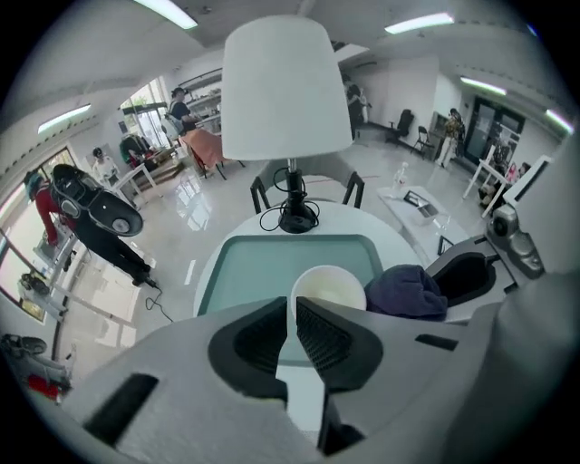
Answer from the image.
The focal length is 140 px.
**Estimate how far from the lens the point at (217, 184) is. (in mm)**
Somewhere near 2011 mm.

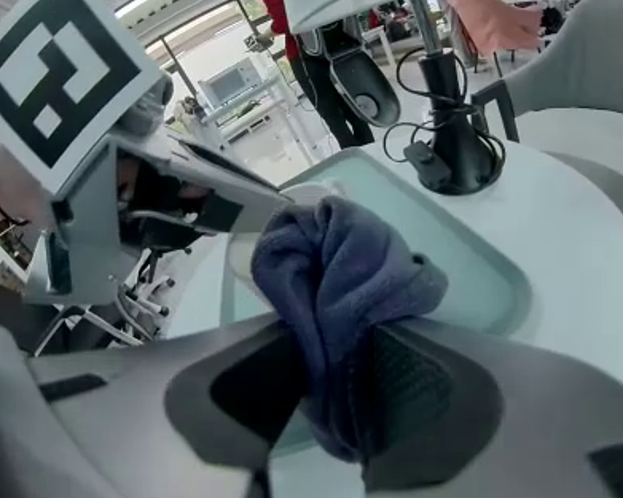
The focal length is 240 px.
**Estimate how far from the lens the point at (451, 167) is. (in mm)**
Somewhere near 205 mm.

